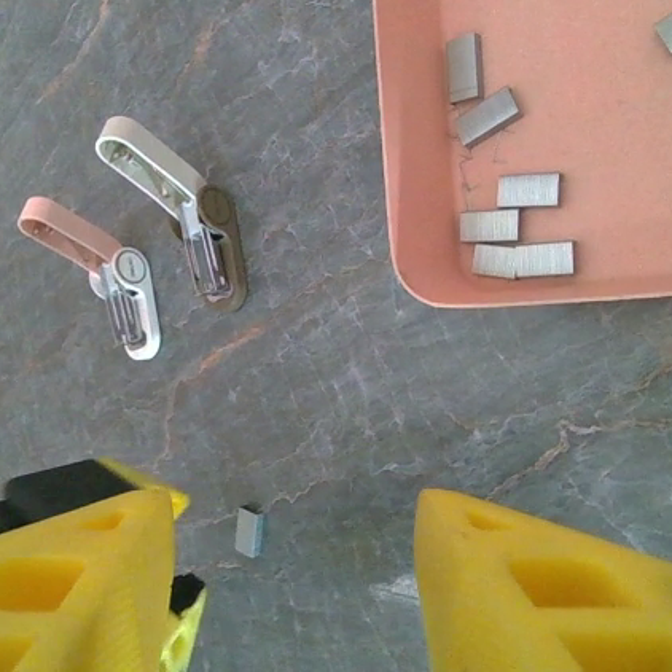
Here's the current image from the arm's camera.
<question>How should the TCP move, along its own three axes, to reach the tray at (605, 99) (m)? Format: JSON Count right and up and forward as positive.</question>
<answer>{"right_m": 0.111, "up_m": 0.036, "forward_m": 0.158}</answer>
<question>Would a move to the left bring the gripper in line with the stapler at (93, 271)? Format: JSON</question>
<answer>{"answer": true}</answer>
